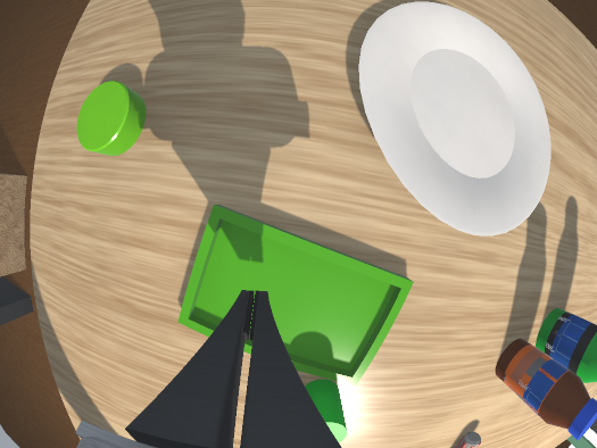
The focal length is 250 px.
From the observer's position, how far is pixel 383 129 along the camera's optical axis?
0.13 m

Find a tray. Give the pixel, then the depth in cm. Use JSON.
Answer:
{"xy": [303, 293], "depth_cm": 15.2}

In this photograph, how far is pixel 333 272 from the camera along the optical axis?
0.15 m

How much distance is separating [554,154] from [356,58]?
21.0cm

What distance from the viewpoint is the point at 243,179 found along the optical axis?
150 millimetres

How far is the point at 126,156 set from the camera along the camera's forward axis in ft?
0.48

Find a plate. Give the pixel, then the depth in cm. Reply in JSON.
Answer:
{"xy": [456, 116], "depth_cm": 14.3}

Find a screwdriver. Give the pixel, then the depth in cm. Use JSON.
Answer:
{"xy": [461, 445], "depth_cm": 16.1}

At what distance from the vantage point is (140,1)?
136 mm

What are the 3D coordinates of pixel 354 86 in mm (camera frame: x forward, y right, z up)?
(146, 37, 88)

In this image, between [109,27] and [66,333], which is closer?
[109,27]

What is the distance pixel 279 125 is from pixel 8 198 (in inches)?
56.70

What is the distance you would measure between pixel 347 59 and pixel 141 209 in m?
0.17

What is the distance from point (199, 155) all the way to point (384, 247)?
0.428ft

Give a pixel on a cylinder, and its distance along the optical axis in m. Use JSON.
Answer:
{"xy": [110, 118], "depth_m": 0.122}

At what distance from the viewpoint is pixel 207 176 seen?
15.0 cm

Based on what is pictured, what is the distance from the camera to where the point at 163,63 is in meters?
0.14

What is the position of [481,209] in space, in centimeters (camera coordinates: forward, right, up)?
(13.9, 12.2, 0.9)

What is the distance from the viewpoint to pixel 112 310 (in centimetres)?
15.7
